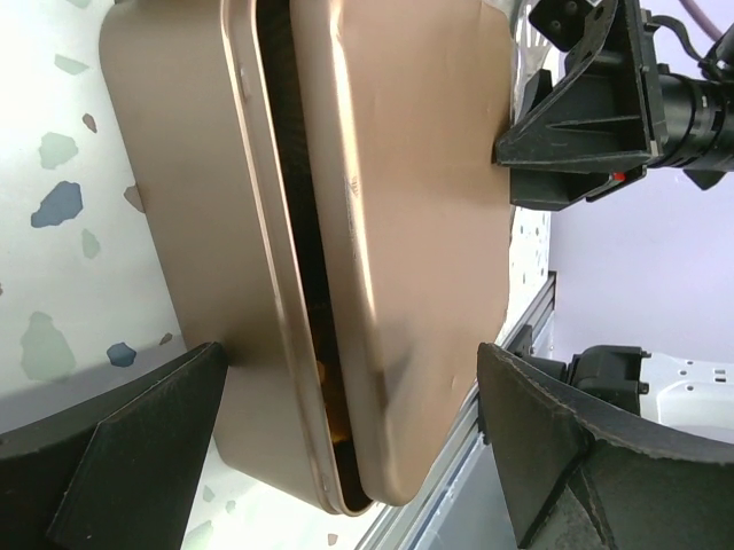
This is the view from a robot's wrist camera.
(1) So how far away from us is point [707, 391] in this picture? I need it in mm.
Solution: Roughly 423 millimeters
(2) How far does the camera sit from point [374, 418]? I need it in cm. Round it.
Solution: Roughly 14 centimeters
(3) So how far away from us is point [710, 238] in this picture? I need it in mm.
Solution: Roughly 652 millimeters
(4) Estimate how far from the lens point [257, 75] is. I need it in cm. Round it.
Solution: Roughly 11 centimeters
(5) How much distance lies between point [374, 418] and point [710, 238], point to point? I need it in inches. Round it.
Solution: Roughly 28 inches
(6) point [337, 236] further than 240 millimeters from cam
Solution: No
